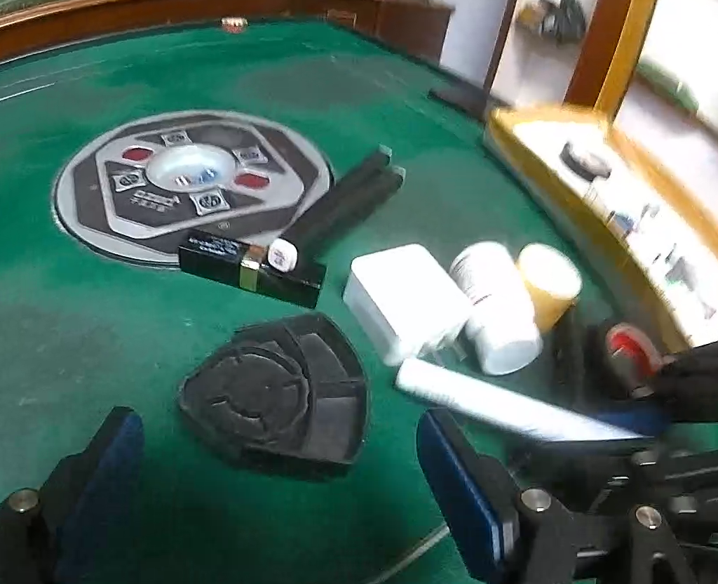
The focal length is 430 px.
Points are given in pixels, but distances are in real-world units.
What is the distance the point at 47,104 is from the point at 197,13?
0.978 meters

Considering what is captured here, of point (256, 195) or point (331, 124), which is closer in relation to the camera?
point (256, 195)

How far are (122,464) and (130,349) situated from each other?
0.096 metres

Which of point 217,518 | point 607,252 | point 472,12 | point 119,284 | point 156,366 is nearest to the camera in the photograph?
point 217,518

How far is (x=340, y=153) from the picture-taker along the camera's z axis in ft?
1.052

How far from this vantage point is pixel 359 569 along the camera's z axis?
0.435 feet

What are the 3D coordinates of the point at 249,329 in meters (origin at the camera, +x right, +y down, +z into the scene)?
(-0.041, 0.014, 0.159)

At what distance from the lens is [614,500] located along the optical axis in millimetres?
126

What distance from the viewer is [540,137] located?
1.255 ft

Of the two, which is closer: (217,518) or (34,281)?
(217,518)

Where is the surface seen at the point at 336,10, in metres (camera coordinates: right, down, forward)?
(-0.035, -0.973, 1.272)

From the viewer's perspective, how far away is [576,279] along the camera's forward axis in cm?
22.3

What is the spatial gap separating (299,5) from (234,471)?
1.503m

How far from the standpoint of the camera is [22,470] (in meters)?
0.118

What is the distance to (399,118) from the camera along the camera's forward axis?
39.4 cm

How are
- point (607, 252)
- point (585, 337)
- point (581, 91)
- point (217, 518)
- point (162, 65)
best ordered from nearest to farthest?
point (217, 518), point (585, 337), point (607, 252), point (162, 65), point (581, 91)

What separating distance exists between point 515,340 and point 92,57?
0.550 metres

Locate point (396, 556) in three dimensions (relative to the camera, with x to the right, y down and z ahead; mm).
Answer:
(18, 97, 139)

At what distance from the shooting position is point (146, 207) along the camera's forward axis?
233mm

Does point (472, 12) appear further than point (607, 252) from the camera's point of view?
Yes

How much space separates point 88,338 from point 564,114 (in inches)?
18.04

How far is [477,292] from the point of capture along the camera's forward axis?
20.4 centimetres

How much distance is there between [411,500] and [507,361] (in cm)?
7.8
